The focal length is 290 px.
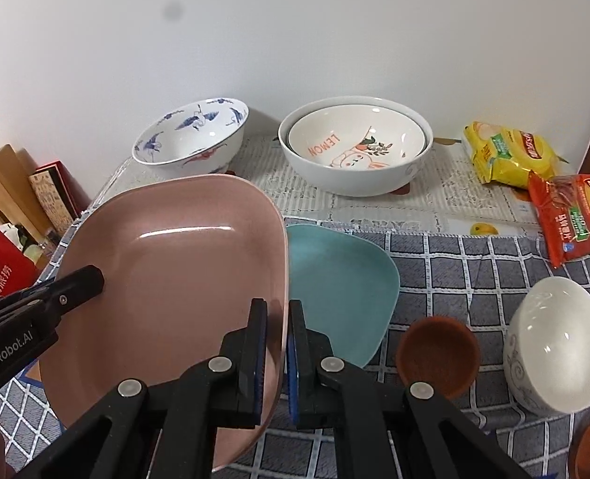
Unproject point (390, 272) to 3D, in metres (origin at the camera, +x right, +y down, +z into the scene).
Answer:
(0.086, 0.030, 0.249)

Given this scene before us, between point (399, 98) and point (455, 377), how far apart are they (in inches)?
15.38

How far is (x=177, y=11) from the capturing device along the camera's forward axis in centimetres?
31.9

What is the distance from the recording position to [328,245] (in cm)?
29.0

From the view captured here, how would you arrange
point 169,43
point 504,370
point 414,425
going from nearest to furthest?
point 414,425, point 504,370, point 169,43

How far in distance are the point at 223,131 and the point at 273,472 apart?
46.2 cm

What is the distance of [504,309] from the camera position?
0.749 ft

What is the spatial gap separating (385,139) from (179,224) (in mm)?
328

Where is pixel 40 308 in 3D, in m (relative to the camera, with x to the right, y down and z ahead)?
(-0.102, 0.029, 0.081)

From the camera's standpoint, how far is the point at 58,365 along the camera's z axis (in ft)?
0.366

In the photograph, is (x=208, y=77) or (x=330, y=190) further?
(x=208, y=77)

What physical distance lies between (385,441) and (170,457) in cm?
4.6

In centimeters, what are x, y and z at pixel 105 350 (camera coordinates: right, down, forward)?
(-11.3, 6.8, 13.8)

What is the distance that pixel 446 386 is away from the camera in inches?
7.13

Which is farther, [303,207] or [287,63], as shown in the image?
[287,63]

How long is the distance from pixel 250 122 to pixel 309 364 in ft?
1.504

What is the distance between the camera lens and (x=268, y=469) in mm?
173

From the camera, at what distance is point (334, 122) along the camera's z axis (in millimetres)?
409

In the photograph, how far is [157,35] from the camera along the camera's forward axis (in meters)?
0.350

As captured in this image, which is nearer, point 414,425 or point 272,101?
point 414,425

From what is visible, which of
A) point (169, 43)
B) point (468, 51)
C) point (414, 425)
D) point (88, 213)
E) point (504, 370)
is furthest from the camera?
point (88, 213)

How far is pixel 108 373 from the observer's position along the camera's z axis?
0.130 meters
